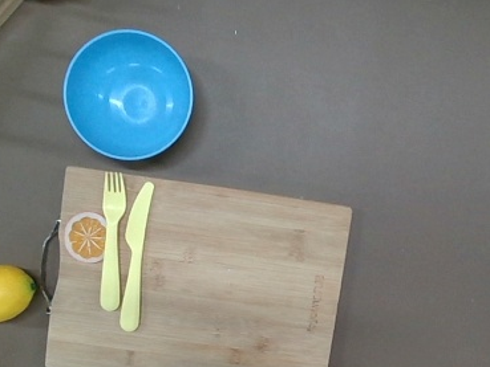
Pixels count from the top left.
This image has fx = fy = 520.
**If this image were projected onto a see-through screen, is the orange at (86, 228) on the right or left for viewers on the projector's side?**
left

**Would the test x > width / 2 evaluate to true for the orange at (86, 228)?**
no

